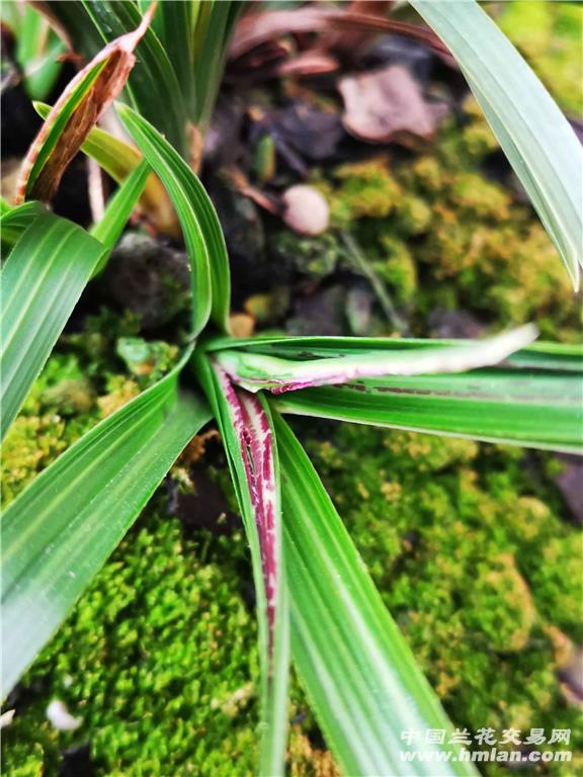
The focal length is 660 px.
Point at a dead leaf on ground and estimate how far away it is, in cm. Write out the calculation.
Location: (326, 24)
Edges: (237, 26), (435, 34)
Apparent size = √((435 − 237)² + (34 − 26)²) = 198 px
Actual size ≈ 6.7 cm
Distance = focal length × actual size ÷ apparent size = 660 × 6.7 ÷ 198 = 22.3 cm
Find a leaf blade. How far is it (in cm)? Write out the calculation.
Location: (347, 635)
Edges: (274, 414), (399, 772)
Apparent size = √((399 − 274)² + (772 − 414)²) = 379 px
Actual size ≈ 7.5 cm
Distance = focal length × actual size ÷ apparent size = 660 × 7.5 ÷ 379 = 13.1 cm
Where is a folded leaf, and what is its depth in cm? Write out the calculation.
Location: (367, 361)
Edges: (225, 370), (531, 340)
Apparent size = √((531 − 225)² + (370 − 340)²) = 307 px
Actual size ≈ 5.4 cm
Distance = focal length × actual size ÷ apparent size = 660 × 5.4 ÷ 307 = 11.6 cm
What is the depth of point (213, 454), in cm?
18.5
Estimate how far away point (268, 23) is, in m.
0.22
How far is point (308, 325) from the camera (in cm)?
22.1
